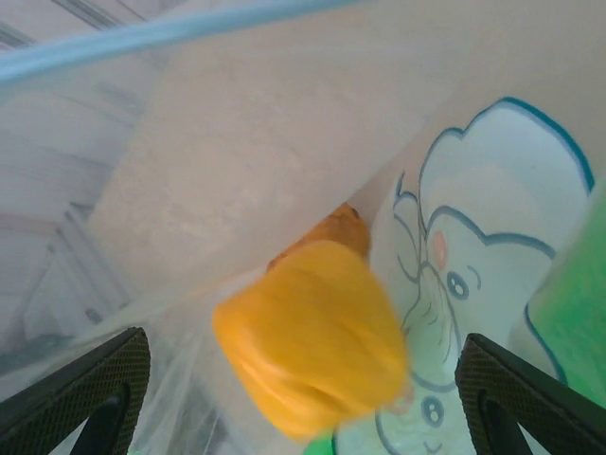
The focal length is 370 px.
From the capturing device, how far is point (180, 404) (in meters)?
0.372

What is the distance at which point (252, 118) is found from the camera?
1.284 ft

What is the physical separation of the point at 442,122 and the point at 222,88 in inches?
9.99

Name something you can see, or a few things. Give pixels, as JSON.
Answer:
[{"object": "blurred orange fruit", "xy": [312, 337]}]

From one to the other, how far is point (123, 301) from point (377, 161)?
13.51 inches

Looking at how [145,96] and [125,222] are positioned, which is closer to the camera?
[125,222]

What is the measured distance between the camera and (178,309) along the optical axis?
398 millimetres

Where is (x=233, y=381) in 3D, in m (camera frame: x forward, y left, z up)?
(0.345, 0.063, -0.145)

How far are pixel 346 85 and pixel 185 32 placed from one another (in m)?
0.271

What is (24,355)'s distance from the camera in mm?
544

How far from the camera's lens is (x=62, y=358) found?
0.494m

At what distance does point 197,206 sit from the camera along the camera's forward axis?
1.349 feet

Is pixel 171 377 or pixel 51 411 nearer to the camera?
pixel 51 411

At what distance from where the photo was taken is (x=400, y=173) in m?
0.296

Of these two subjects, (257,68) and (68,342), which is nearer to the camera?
(257,68)

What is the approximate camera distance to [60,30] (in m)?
0.441

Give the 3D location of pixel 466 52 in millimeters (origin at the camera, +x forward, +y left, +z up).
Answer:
(286, -128, 133)

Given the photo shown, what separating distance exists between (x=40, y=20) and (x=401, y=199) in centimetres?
45.5
